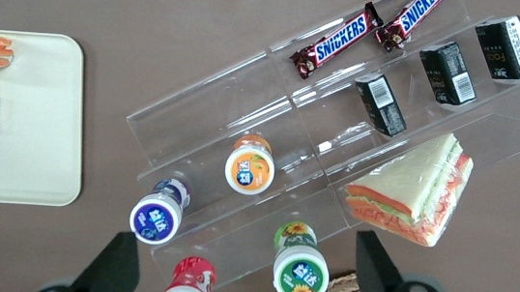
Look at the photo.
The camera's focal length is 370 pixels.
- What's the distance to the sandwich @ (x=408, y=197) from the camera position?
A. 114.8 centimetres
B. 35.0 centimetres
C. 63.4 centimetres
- B
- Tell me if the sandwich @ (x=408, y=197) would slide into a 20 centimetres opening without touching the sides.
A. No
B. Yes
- B
